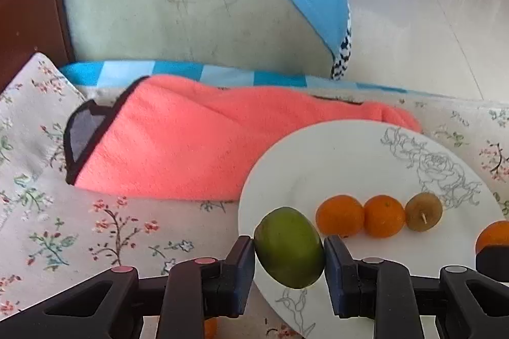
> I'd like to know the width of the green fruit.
2.6 cm.
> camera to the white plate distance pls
30.5 cm.
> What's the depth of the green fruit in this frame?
14.3 cm.
